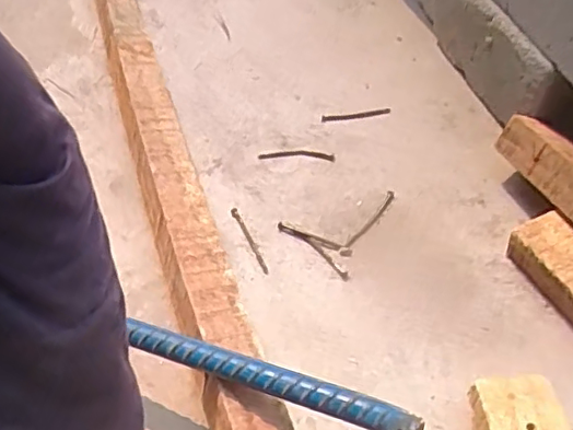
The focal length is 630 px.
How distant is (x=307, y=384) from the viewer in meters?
0.402

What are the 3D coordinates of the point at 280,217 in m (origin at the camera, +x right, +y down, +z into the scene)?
(-0.006, 0.002, 0.604)

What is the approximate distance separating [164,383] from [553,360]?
0.308m

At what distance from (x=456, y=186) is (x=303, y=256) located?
168 mm

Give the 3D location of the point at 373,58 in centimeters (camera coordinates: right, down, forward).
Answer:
(10.6, -19.1, 77.7)

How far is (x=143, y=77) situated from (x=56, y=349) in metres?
0.465

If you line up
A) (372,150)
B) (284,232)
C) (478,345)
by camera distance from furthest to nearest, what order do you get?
(372,150) > (284,232) > (478,345)

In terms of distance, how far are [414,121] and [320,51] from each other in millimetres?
179

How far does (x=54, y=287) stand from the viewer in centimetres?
25.4

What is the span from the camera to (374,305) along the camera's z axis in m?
0.545

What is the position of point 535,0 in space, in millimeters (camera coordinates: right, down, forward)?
(228, -197, 589)

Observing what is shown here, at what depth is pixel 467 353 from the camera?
20.00 inches

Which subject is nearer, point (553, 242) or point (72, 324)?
point (72, 324)

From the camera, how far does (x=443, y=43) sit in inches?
30.00

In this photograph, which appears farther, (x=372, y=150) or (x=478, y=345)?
(x=372, y=150)

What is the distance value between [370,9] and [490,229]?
0.384m

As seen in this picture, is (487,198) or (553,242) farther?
(487,198)

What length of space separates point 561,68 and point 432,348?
27.0 cm

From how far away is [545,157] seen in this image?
560 mm

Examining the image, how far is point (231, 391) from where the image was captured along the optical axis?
43.2cm

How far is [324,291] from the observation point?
0.556 m

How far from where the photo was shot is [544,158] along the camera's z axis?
0.560 meters

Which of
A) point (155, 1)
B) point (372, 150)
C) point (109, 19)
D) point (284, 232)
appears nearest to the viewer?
point (284, 232)
